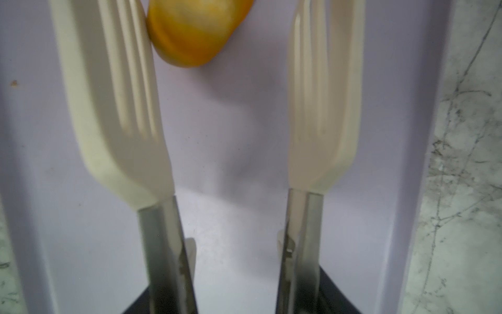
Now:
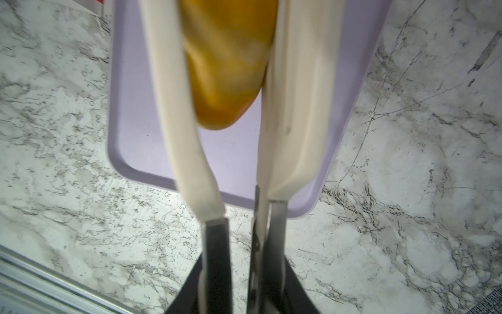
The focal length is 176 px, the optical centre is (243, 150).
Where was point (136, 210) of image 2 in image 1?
out of view
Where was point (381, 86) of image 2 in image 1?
[440, 181]
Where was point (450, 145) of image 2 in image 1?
out of view
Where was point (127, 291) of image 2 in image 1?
out of view
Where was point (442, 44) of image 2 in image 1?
out of view
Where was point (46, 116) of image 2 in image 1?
out of view
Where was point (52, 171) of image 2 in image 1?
out of view
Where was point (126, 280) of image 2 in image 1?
out of view
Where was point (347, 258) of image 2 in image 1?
out of view
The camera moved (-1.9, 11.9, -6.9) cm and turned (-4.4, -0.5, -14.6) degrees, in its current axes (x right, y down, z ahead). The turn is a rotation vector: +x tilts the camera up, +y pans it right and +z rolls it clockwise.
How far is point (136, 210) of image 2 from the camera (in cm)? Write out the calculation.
In image 1: out of view, so can't triangulate
Depth ≈ 24.5 cm
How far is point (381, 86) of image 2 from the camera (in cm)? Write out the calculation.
In image 1: (440, 181)
Lens distortion: small
Corrected for the turn = (440, 181) rotated by (4.4, 0.5, 14.6) degrees = (427, 216)
Disparity in y = 216 - 86 = 130 px
Pixels from centre = 216 - 150 = 66 px
Depth = (focal length * move down - pixels from centre * move ahead) / disparity = (176 * 11.9 - 66 * (-6.9)) / 130 = (2094.4 - (-455.4)) / 130 = 2549.8 / 130 = 19.6 cm
